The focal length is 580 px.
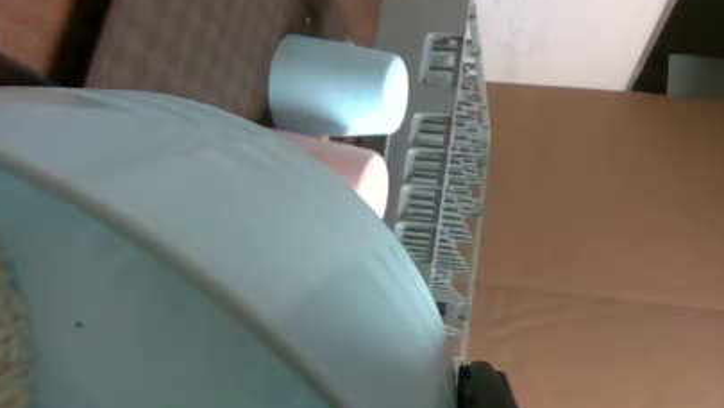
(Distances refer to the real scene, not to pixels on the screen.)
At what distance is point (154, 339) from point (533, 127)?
3.638ft

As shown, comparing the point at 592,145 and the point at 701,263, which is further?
the point at 592,145

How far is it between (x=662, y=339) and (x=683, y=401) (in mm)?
114

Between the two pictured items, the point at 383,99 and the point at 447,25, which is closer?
the point at 383,99

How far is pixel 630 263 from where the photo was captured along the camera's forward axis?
104.3cm

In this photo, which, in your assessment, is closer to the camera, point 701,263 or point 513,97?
point 701,263

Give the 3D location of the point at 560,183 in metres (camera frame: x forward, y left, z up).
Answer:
(1.105, -0.392, 0.040)

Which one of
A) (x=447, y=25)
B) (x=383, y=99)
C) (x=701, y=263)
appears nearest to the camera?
(x=383, y=99)

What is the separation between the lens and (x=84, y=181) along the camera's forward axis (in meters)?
0.057

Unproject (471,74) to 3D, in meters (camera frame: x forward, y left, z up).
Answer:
(0.861, -0.166, 0.196)

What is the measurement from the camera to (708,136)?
103.7 centimetres

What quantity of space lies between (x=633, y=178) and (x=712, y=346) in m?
0.339

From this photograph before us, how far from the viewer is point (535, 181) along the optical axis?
1.119 meters

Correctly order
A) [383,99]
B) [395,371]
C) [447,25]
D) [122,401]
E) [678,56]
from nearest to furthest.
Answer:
[395,371]
[122,401]
[383,99]
[447,25]
[678,56]

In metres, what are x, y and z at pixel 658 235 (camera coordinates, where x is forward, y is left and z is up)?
(1.036, -0.563, -0.061)

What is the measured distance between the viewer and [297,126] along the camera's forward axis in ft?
1.391

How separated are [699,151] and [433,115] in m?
0.718

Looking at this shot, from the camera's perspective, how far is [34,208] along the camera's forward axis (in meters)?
0.105

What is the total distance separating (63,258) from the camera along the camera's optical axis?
110 mm

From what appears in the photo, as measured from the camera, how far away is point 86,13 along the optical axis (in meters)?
0.257

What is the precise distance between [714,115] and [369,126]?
0.933 m

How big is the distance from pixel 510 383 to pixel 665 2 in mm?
711

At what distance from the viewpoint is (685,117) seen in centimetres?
105.7
